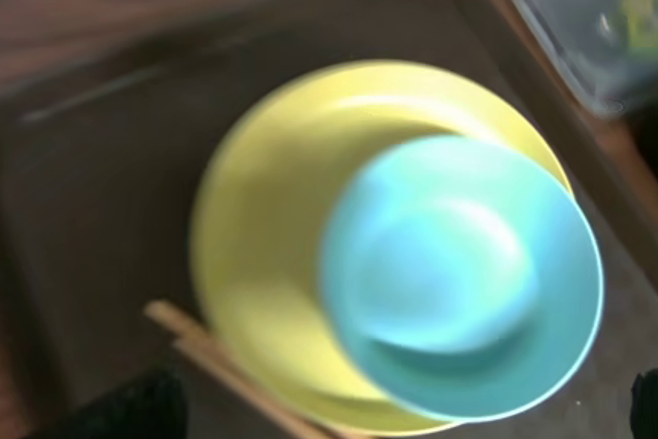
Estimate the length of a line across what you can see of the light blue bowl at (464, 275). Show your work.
Actual span ≈ 11.7 cm
Edges: (347, 187), (575, 369)
Span in the image = √((575 - 347)² + (369 - 187)²) = 292 px
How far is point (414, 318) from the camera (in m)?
0.243
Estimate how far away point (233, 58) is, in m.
0.281
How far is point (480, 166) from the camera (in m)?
0.229
